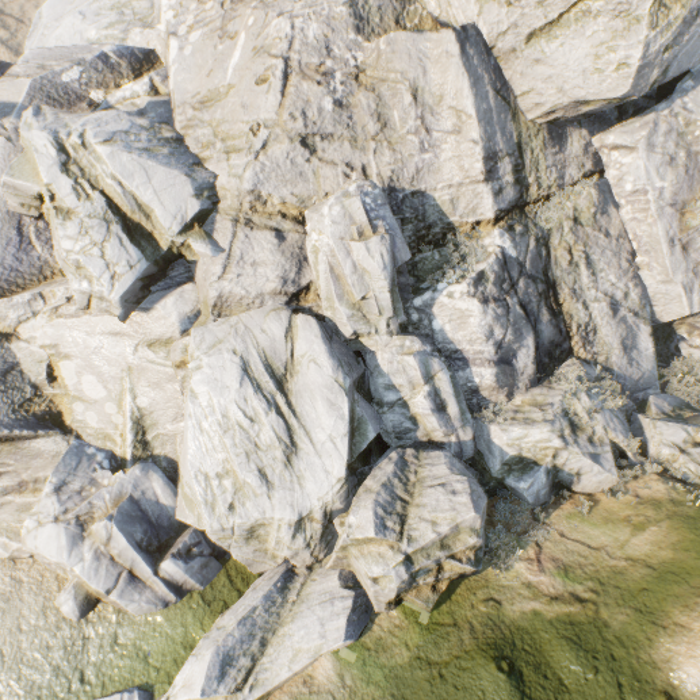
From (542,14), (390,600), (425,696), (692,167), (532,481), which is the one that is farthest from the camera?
(692,167)

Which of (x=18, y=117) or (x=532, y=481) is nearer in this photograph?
(x=532, y=481)

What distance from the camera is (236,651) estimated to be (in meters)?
9.77

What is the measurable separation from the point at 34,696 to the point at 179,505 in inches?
205

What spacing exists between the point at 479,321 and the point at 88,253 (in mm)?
10926

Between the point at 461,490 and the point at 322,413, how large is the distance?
3.78 m

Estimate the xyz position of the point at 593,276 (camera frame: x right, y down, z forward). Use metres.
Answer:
(7.56, -2.24, 13.66)

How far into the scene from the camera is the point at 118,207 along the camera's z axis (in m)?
12.1

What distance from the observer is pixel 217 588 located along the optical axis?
11387 millimetres

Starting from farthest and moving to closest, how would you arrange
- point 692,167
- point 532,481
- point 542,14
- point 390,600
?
1. point 692,167
2. point 542,14
3. point 532,481
4. point 390,600

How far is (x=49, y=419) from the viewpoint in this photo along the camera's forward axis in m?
12.2

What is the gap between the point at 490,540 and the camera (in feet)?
34.9

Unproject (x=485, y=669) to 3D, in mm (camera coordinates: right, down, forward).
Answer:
(2789, 6619, 8692)

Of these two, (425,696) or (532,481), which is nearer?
(425,696)

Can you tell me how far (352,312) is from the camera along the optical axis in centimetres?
1175

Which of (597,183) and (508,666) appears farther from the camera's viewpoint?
(597,183)

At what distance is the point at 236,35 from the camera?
43.7 ft

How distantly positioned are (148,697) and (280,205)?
42.4 ft

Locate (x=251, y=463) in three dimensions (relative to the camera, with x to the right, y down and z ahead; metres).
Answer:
(-2.48, 2.87, 10.70)

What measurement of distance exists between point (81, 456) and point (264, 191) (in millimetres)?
9061

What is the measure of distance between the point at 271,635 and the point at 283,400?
18.7 ft

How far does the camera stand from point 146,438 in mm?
12269

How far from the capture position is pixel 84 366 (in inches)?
488
